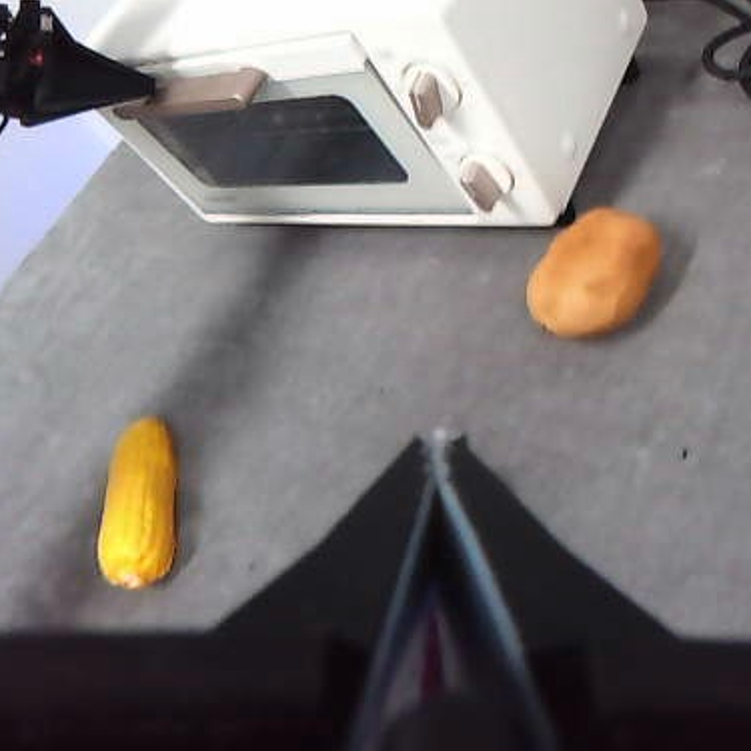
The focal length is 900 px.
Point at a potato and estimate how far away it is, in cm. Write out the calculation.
Position in the image: (585, 287)
Edges: (556, 333), (634, 217)
Size in the image = √((634 − 556)² + (333 − 217)²) = 140 px
Actual size ≈ 8.2 cm
Distance from the camera = focal length × actual size / size in the image = 900 × 8.2 / 140 = 52.7 cm
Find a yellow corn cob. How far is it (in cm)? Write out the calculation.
Position in the image: (137, 527)
Edges: (105, 502), (173, 502)
Size in the image = 173 − 105 = 68 px
Actual size ≈ 4.5 cm
Distance from the camera = focal length × actual size / size in the image = 900 × 4.5 / 68 = 59.6 cm
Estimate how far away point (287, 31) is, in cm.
54.0
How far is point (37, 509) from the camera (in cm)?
70.3
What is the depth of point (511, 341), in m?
0.58
